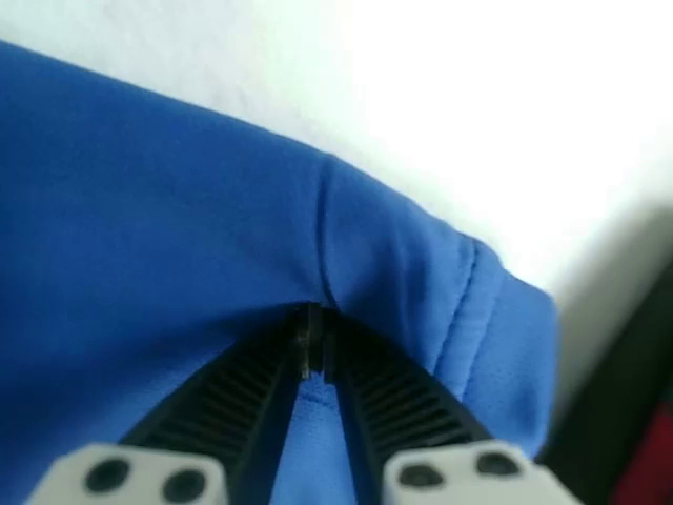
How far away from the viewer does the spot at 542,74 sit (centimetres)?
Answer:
About 11.3cm.
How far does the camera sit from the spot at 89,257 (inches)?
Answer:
The camera is 4.4in from the spot at 89,257.
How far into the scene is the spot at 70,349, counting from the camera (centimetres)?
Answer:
Somewhere near 11.6cm.
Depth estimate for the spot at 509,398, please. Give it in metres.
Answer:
It's about 0.110m away.
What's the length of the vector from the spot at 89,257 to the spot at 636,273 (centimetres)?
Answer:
13.7cm or so.
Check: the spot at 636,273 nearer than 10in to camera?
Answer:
Yes.
